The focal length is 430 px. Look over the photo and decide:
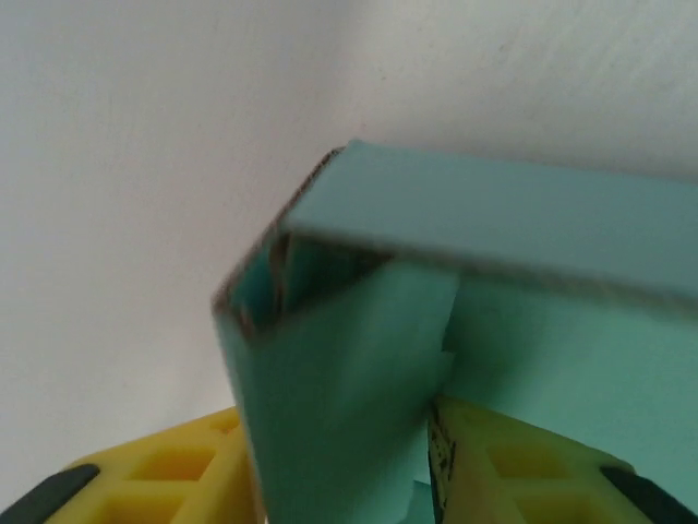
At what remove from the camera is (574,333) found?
0.090 meters

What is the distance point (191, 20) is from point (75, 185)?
6.1cm

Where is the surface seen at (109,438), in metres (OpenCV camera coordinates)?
(-0.097, 0.072, 0.174)

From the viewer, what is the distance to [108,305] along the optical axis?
0.139 m

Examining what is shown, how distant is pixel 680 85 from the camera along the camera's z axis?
0.069m

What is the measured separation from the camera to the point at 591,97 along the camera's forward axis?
0.074m

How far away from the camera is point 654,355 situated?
0.087 meters

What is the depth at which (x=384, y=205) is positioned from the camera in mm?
64

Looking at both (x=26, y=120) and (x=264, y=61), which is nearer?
(x=264, y=61)

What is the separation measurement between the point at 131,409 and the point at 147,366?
0.092 feet

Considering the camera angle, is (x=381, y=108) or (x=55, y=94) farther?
(x=55, y=94)

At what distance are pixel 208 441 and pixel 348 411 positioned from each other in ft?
0.081

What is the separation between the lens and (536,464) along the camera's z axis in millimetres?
70

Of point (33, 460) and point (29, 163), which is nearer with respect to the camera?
point (29, 163)

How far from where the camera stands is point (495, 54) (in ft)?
0.248

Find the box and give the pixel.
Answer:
(490,251)

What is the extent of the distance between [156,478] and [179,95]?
0.080 meters

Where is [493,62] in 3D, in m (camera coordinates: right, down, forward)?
(0.027, -0.036, 0.076)
